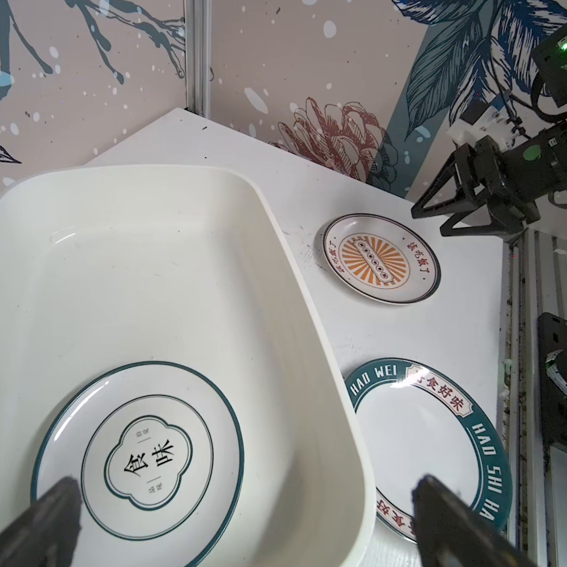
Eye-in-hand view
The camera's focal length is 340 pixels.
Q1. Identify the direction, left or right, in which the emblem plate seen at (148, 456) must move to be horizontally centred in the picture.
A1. right

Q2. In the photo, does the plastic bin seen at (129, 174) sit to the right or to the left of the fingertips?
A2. left

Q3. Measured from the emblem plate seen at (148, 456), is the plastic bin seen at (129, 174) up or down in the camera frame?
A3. up

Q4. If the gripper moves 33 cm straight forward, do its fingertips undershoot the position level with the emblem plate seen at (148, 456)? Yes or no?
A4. No

